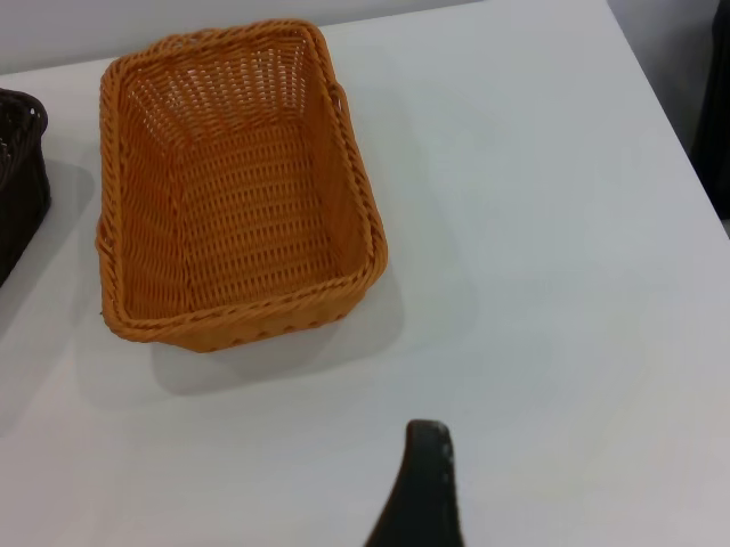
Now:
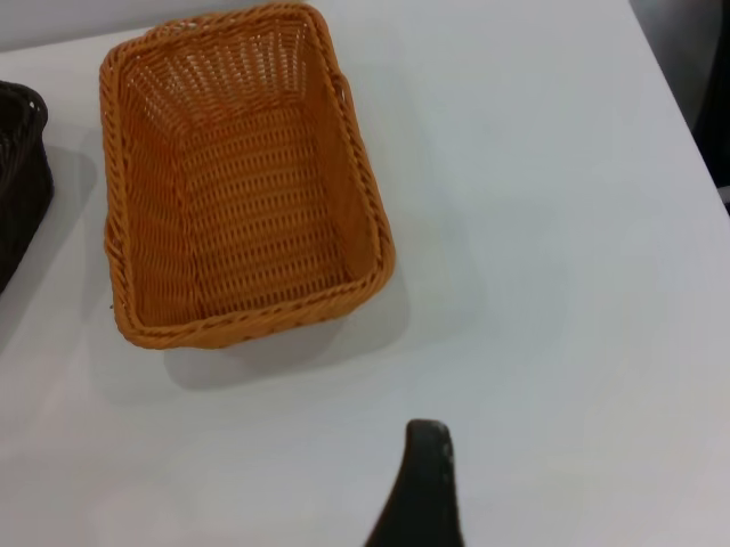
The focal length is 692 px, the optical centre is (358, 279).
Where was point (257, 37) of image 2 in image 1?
[257, 53]
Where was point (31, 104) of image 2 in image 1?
[31, 110]
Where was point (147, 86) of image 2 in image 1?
[147, 99]
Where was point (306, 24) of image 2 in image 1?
[305, 40]
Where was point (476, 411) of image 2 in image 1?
[470, 417]
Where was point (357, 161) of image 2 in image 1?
[351, 164]
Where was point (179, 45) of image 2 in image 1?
[180, 58]
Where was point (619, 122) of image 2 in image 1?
[614, 138]
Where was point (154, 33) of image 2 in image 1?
[156, 47]
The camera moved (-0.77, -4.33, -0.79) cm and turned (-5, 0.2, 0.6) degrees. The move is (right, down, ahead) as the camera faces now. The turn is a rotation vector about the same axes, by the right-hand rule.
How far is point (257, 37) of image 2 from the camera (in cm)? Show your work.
Match in image 1: (257, 53)
Lens distortion: small
Corrected for the turn = (257, 53) rotated by (5, -0.2, -0.6) degrees = (248, -15)
Disparity in y = -15 - 37 = -52 px
Pixels from centre = -15 - 279 = -294 px
Depth = (focal length * move down - pixels from centre * move ahead) / disparity = (692 * (-4.33) - (-294) * (-0.79)) / (-52) = (-2996.36 - 232.26) / (-52) = -3228.62 / (-52) = 62.1 cm
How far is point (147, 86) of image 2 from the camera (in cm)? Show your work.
Match in image 1: (147, 99)
Lens distortion: small
Corrected for the turn = (147, 99) rotated by (5, -0.2, -0.6) degrees = (136, 35)
Disparity in y = 35 - 86 = -51 px
Pixels from centre = 35 - 279 = -244 px
Depth = (focal length * move down - pixels from centre * move ahead) / disparity = (692 * (-4.33) - (-244) * (-0.79)) / (-51) = (-2996.36 - 192.76) / (-51) = -3189.12 / (-51) = 62.5 cm
